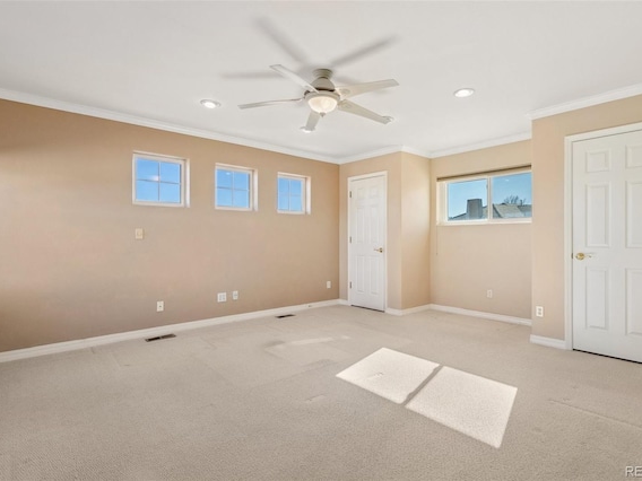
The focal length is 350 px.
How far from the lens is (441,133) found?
15.4 feet

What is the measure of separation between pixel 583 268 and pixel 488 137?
2244mm

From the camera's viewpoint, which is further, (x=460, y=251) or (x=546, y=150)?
(x=460, y=251)

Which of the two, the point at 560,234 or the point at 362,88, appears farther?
the point at 560,234

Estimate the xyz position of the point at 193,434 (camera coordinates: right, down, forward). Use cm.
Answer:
(-76, 117, 216)

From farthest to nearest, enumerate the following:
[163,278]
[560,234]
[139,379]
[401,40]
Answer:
[163,278], [560,234], [139,379], [401,40]

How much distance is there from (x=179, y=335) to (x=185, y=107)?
2.65 meters

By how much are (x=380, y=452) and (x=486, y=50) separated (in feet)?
9.32

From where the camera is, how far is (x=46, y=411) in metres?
2.49

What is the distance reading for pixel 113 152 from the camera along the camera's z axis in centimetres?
412

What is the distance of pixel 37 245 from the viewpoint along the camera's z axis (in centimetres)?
368

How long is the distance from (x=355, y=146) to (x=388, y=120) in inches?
79.8

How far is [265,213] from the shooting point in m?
5.40

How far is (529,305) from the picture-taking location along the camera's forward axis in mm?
4637

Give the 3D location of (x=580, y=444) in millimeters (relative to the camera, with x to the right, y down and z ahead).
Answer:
(1481, 1162, 1933)

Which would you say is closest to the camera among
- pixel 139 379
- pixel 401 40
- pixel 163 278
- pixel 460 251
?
pixel 401 40

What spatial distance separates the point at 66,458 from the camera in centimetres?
196

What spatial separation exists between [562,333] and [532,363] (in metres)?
0.72

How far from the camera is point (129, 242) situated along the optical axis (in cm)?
423

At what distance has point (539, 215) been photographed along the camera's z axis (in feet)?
12.4

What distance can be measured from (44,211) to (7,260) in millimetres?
559

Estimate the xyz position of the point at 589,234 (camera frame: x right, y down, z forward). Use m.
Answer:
(2.72, -0.06, 3.42)

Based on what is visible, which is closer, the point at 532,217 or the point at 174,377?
the point at 174,377
